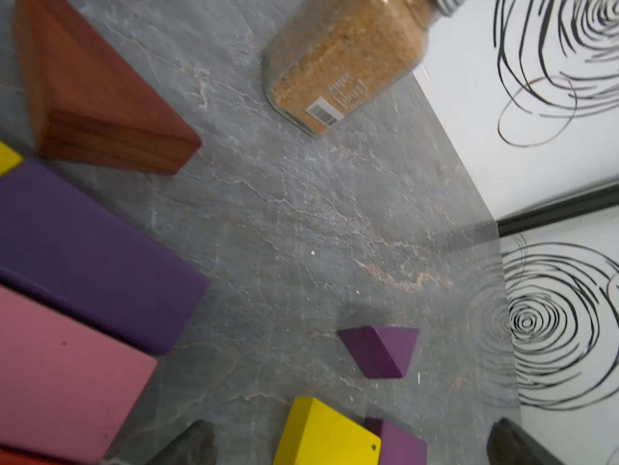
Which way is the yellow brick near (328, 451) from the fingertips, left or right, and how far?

11 millimeters to the left.

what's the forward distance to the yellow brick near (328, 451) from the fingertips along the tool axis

27 millimeters.

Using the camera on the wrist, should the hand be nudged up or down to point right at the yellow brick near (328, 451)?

Down.

